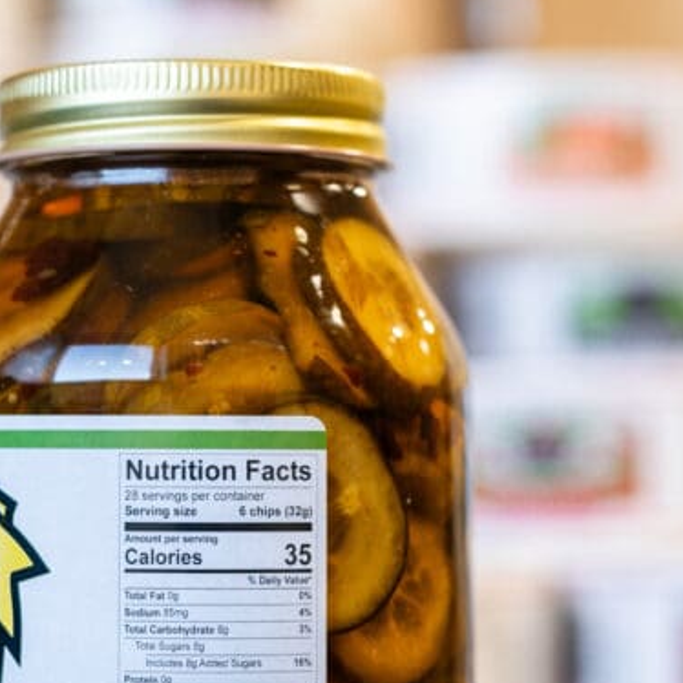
<question>Please compute the straight-line distance between the jar label at pixel (123, 640) and the pickle jar at pixel (192, 572). (in inches)</question>
<answer>Straight line: 0.7 inches.</answer>
<question>Camera distance of the pickle jar at pixel (192, 572) (inches)?</question>
<answer>Depth: 23.6 inches.</answer>
